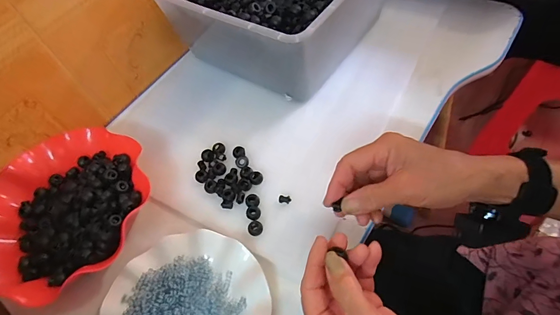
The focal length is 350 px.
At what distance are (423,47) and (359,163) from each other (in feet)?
1.110

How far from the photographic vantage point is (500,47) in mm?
541

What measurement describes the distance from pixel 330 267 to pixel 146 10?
1.618 ft

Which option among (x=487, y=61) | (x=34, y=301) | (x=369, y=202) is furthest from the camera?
(x=487, y=61)

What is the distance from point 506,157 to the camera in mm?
314

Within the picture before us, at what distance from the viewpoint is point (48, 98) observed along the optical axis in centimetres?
48.9

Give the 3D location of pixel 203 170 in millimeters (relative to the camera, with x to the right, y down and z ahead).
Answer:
(-105, 17, 476)

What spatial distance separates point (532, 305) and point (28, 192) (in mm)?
621

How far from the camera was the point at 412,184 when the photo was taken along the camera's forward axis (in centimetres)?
29.4

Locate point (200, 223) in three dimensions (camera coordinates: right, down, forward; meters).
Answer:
(-0.100, 0.083, 0.441)

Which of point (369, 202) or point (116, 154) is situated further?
point (116, 154)

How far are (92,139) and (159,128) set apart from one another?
0.093 metres

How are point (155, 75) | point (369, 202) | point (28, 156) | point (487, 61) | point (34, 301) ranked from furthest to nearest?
point (155, 75), point (487, 61), point (28, 156), point (34, 301), point (369, 202)

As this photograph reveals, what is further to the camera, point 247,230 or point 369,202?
point 247,230

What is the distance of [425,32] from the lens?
57.7 cm

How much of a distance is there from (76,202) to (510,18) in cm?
70.5

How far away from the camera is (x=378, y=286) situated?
1.500ft

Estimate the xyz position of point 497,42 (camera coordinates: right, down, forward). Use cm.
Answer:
(34.3, -18.1, 55.0)

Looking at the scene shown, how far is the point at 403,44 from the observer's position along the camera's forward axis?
1.839ft

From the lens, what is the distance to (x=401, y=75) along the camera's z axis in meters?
0.534

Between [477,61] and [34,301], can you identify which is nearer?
[34,301]

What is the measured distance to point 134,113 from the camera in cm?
56.4

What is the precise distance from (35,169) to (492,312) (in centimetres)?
61.5
